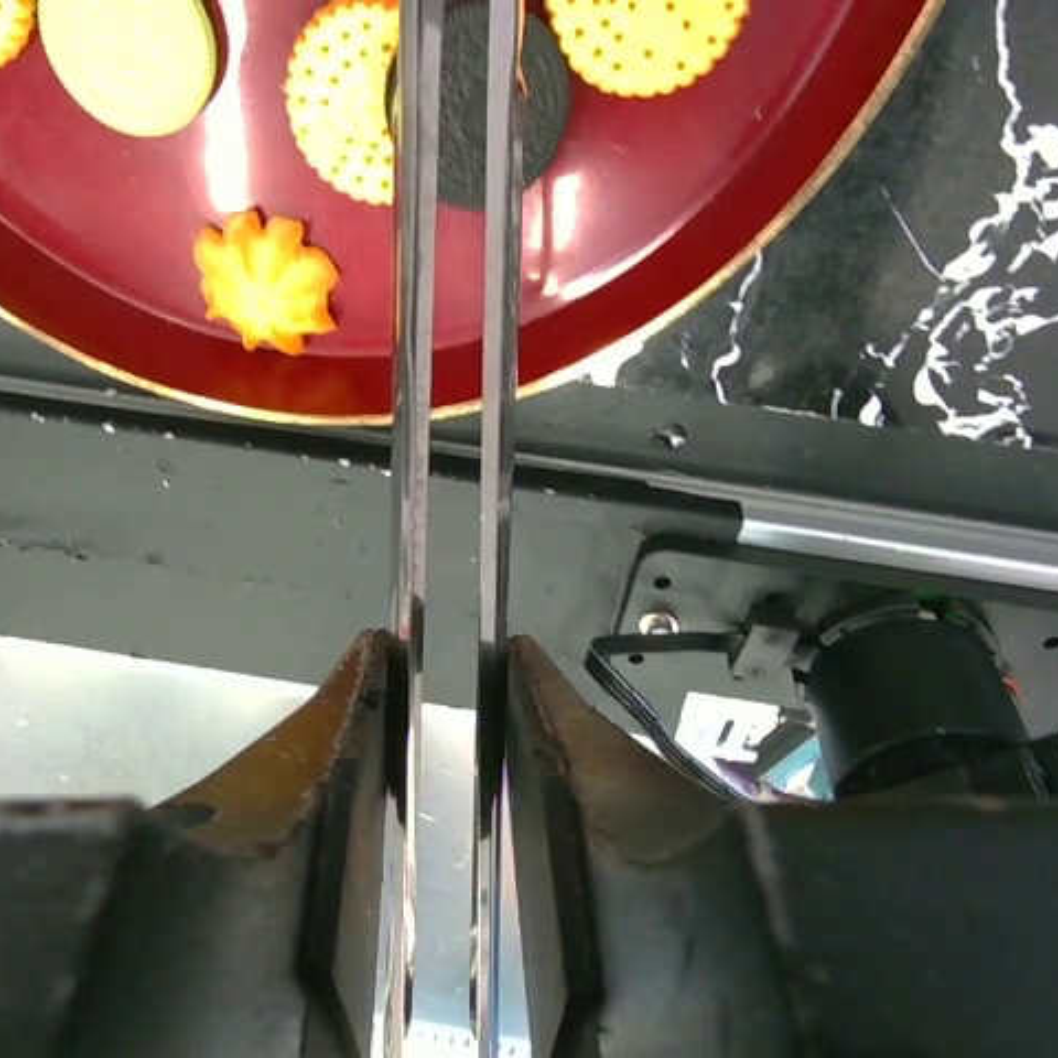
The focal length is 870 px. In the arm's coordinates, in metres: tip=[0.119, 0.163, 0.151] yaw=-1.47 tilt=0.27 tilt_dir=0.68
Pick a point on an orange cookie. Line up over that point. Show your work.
Orange cookie: pixel (631, 45)
Where the gripper would land: (520, 338)
Gap right in the picture ≈ 0.024 m
Gap up in the picture ≈ 0.076 m
Picture right, in the arm's axes = (cos(yaw), sin(yaw)) = (cos(-1.47), sin(-1.47)) = (0.101, -0.995)
Picture up, in the arm's axes = (-sin(yaw), cos(yaw)) = (0.995, 0.101)
Move = gap right · picture right + gap up · picture up = 0.024 · (0.101, -0.995) + 0.076 · (0.995, 0.101) = (0.078, -0.016) m
Goal = tip + move = (0.119, 0.163) + (0.078, -0.016) = (0.197, 0.147) m
Distance to move = √(0.078² + (-0.016)²) = 0.080 m
Already lined up (within 0.02 m)? 0.080 ≥ 0.02, so no
